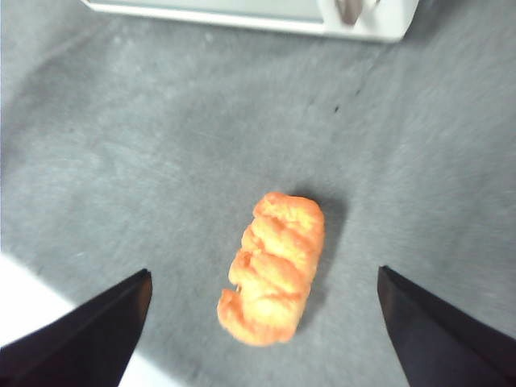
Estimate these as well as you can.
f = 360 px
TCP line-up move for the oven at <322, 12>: 1.8 inches to the right, then 3.9 inches up
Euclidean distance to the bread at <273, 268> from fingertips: 4.9 inches
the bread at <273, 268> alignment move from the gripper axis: 0.2 inches to the right, then 2.6 inches down
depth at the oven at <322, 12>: 11.1 inches
